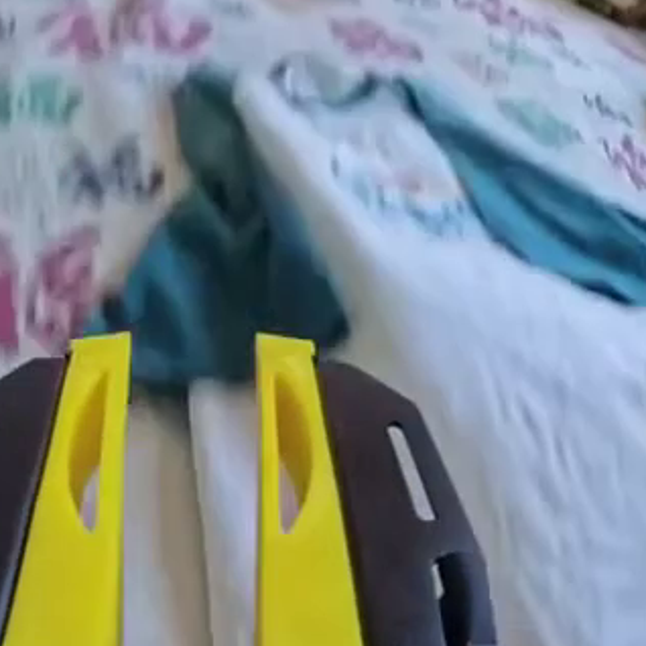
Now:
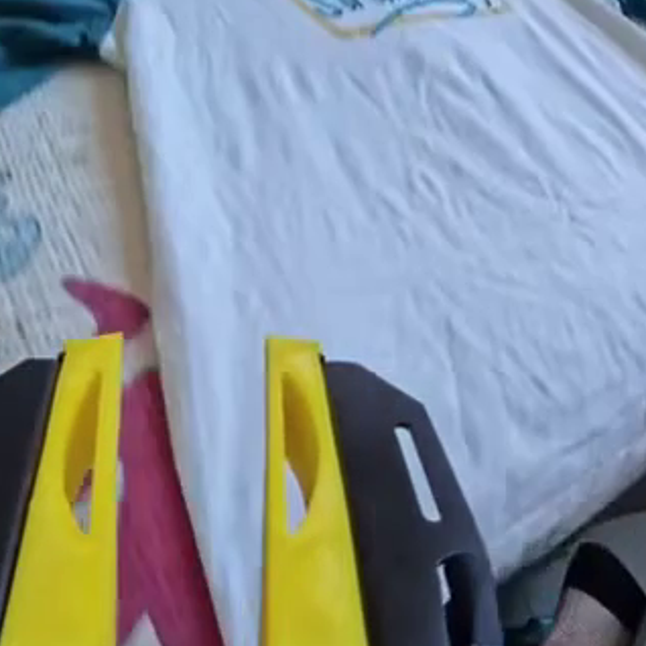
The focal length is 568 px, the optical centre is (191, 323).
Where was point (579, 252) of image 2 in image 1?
[618, 597]
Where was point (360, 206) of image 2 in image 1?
hidden
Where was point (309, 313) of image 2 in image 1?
out of view
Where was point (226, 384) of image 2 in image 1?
out of view
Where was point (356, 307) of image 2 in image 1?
out of view
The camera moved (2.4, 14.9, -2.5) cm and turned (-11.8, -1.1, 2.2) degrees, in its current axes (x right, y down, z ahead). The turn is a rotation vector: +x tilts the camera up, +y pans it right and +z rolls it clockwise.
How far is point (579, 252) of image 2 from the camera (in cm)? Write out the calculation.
In image 1: (618, 597)
Lens distortion: too large to triangulate
Depth by eye ~ 32.3 cm
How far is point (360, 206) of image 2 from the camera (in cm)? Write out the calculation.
In image 1: hidden, so can't triangulate
Depth by eye ~ 33.0 cm
